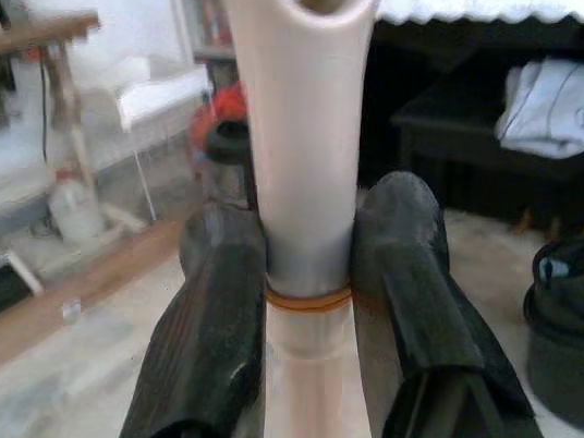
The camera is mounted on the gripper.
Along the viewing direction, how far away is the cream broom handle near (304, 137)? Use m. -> Somewhere near 0.076 m.
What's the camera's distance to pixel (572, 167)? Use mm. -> Looks like 871 mm.
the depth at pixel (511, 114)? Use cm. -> Depth: 86.5 cm.
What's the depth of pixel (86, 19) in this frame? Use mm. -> 1129 mm.
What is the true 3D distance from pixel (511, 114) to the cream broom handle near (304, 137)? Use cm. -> The distance is about 91.4 cm.
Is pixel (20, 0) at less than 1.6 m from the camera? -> yes
